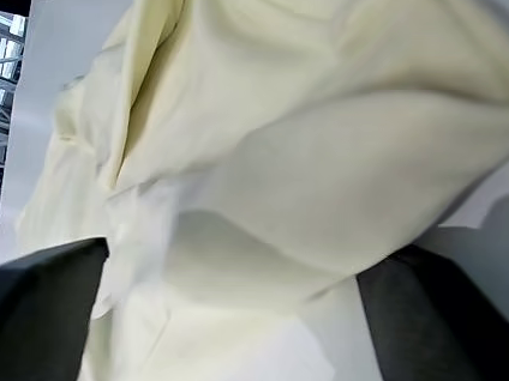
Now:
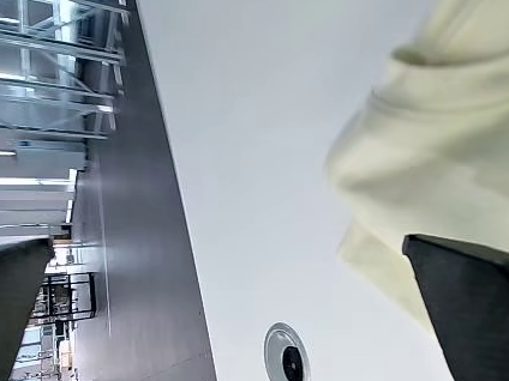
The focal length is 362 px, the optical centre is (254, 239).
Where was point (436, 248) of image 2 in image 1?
on the gripper
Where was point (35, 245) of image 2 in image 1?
on the gripper
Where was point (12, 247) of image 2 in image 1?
on the gripper
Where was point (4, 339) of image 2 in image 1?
on the gripper
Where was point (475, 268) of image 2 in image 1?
on the gripper
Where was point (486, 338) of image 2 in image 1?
on the gripper
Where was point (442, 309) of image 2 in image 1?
on the gripper
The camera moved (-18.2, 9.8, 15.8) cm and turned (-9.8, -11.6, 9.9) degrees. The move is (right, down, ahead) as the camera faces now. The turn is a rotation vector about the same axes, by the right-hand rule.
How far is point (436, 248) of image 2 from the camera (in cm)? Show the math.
Same point in image 1: it moves with the camera, so can't triangulate
Depth by eye ≈ 8.4 cm
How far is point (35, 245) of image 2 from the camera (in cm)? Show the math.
Same point in image 1: it moves with the camera, so can't triangulate
Depth by eye ≈ 9.1 cm
